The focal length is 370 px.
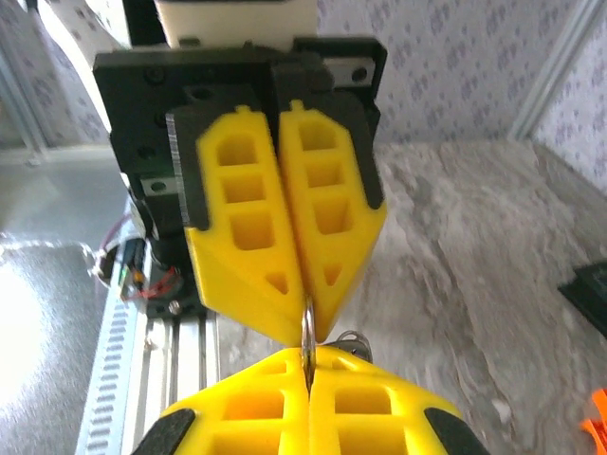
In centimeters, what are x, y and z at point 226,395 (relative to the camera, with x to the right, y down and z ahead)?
(-1.5, 3.2, 6.9)

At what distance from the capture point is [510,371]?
424 millimetres

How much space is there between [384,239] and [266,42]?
0.461 meters

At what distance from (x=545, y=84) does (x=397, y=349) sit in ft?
2.343

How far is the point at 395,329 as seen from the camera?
17.83 inches

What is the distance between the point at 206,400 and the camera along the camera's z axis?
0.221ft

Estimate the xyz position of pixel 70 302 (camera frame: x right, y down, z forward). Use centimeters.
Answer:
(-28.5, 9.1, 44.6)

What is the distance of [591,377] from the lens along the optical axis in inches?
16.73

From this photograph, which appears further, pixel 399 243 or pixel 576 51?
pixel 576 51

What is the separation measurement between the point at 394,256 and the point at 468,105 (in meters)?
0.472

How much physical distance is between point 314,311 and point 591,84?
2.960 feet

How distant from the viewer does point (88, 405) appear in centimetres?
36.6

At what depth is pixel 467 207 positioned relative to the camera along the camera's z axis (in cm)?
63.7

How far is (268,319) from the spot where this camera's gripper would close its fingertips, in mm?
16

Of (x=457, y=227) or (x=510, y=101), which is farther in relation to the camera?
(x=510, y=101)

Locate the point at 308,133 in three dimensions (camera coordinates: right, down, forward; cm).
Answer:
(0.1, -2.8, 11.0)

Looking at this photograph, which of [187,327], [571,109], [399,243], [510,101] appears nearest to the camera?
[187,327]

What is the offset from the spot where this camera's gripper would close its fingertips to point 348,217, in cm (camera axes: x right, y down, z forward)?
(1.1, -3.8, 1.0)

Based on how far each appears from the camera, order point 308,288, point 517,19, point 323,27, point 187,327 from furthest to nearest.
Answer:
point 517,19 > point 323,27 > point 187,327 > point 308,288

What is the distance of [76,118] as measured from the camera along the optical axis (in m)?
0.660

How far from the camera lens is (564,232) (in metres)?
0.606

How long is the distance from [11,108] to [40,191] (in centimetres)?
15.9

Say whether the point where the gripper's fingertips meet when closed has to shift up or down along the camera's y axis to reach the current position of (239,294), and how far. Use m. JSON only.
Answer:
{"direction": "up", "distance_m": 0.019}

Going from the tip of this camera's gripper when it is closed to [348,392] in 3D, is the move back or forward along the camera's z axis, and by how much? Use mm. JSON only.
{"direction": "back", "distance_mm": 22}

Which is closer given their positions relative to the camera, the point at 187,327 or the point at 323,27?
the point at 187,327

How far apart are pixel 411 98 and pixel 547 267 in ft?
1.387

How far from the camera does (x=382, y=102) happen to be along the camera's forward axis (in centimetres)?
76.3
